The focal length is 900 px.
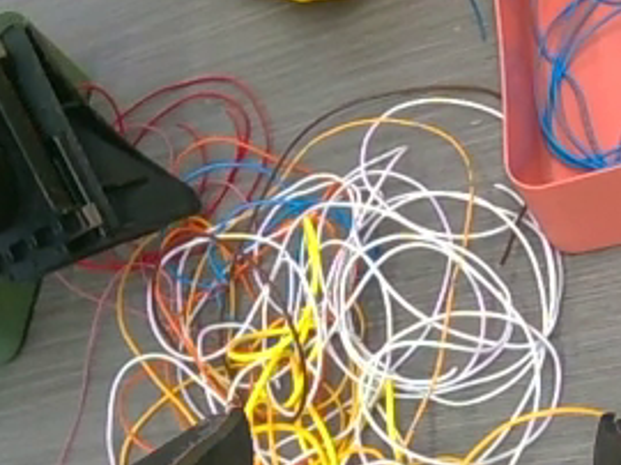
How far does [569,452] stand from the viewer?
34.2 cm

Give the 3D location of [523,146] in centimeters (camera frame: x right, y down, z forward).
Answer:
(9.0, -3.6, 37.7)

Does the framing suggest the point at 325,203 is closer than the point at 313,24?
Yes

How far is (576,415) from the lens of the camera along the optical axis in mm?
348

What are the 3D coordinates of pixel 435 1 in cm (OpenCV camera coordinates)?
(6.9, -12.4, 49.8)

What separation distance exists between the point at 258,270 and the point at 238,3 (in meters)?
0.199

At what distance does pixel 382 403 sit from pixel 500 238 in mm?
92

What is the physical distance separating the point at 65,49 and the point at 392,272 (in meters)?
0.327

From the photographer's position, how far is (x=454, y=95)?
0.460 meters

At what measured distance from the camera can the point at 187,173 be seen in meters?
0.528

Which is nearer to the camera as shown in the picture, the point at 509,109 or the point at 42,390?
the point at 509,109

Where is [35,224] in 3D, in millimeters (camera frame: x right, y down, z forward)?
(-115, -2, 406)

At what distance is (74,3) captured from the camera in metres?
0.665

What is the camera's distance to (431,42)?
485 mm

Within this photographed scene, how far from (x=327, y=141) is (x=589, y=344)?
18.9cm

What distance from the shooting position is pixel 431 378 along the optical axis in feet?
1.260

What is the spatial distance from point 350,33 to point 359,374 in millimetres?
212

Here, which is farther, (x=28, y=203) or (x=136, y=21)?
(x=136, y=21)

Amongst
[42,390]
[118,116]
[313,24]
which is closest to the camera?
[42,390]

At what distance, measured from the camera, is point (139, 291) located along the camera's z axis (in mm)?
501

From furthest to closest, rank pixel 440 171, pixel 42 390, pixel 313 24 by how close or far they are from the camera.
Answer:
pixel 313 24, pixel 42 390, pixel 440 171

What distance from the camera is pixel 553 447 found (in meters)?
0.345

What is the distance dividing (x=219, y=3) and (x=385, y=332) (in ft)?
0.898
